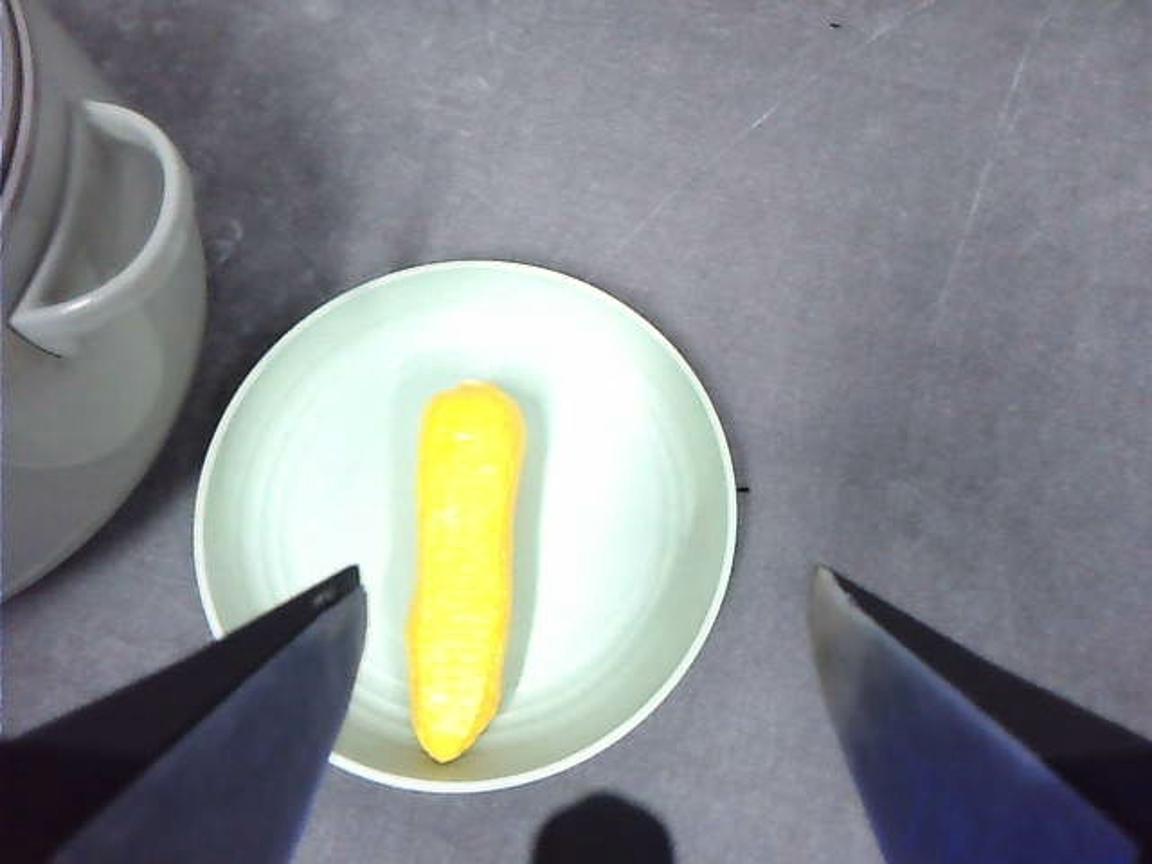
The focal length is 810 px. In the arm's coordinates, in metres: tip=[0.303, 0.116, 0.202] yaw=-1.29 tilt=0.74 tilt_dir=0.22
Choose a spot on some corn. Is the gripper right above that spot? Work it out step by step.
Corn: pixel (463, 566)
Going straight down, the gripper lands at: (556, 676)
Gap right in the image: about -0.035 m
Gap up in the image: about 0.034 m
Image right, in the arm's axes = (cos(yaw), sin(yaw)) = (cos(-1.29), sin(-1.29)) = (0.277, -0.961)
Image up, in the arm's axes = (-sin(yaw), cos(yaw)) = (0.961, 0.277)
Move = gap right * image right + gap up * image up = -0.035 * (0.277, -0.961) + 0.034 * (0.961, 0.277) = (0.023, 0.043) m
Target = tip + move = (0.303, 0.116) + (0.023, 0.043) = (0.326, 0.159) m
Distance to move = sqrt(0.023^2 + 0.043^2) = 0.049 m
Lined up (within 0.02 m)? 0.049 >= 0.02, so no
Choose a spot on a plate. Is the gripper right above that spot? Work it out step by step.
Plate: pixel (630, 522)
Going straight down, the gripper lands at: (556, 676)
Gap right in the image: about 0.027 m
Gap up in the image: about 0.059 m
Image right, in the arm's axes = (cos(yaw), sin(yaw)) = (cos(-1.29), sin(-1.29)) = (0.277, -0.961)
Image up, in the arm's axes = (-sin(yaw), cos(yaw)) = (0.961, 0.277)
Move = gap right * image right + gap up * image up = 0.027 * (0.277, -0.961) + 0.059 * (0.961, 0.277) = (0.064, -0.010) m
Target = tip + move = (0.303, 0.116) + (0.064, -0.010) = (0.367, 0.106) m
Distance to move = sqrt(0.064^2 + (-0.010)^2) = 0.065 m
Lined up (within 0.02 m)? 0.065 >= 0.02, so no
